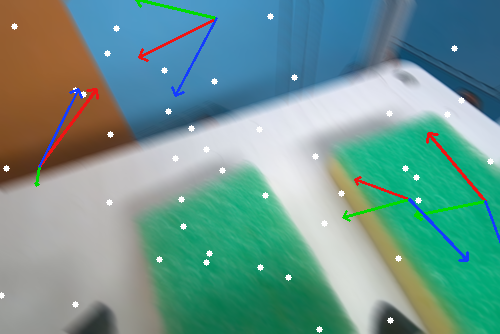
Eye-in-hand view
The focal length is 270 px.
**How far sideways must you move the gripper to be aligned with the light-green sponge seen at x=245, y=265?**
1 millimetre to the right.

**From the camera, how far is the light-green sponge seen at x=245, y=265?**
About 116 millimetres.

